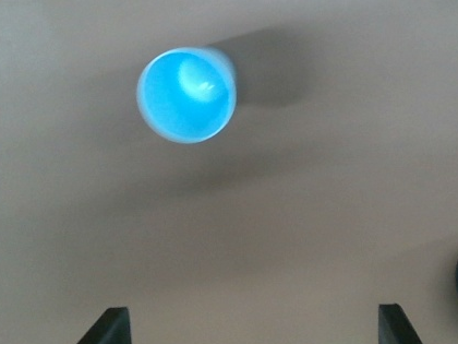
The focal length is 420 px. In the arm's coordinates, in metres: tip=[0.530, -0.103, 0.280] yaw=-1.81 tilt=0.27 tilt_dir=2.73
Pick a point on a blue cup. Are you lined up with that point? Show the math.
Blue cup: at (185, 94)
Where the gripper would land: (283, 110)
Error right in the image ≈ -0.095 m
Error up in the image ≈ 0.019 m
Image right, in the arm's axes = (cos(yaw), sin(yaw)) = (cos(-1.81), sin(-1.81)) = (-0.237, -0.972)
Image up, in the arm's axes = (-sin(yaw), cos(yaw)) = (0.972, -0.237)
Move = error right × image right + error up × image up = -0.095 × (-0.237, -0.972) + 0.019 × (0.972, -0.237) = (0.041, 0.088) m
Target = tip + move = (0.530, -0.103) + (0.041, 0.088) = (0.571, -0.015) m
Length of the move = √(0.041² + 0.088²) = 0.097 m
Lined up (within 0.02 m)? 0.097 ≥ 0.02, so no
